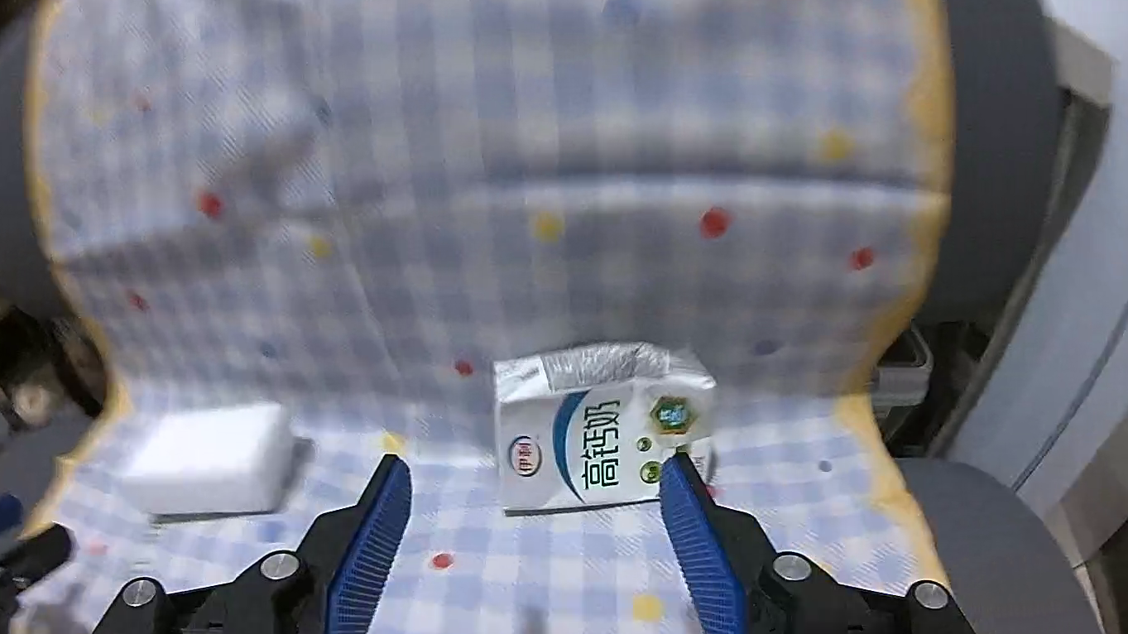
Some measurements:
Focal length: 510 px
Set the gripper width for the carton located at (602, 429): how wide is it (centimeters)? Somewhere near 10.4 centimeters.
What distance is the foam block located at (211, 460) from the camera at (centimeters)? Roughly 23.3 centimeters.
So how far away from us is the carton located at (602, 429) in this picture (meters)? About 0.235 meters from the camera.
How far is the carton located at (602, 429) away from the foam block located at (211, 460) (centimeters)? It's about 20.9 centimeters.
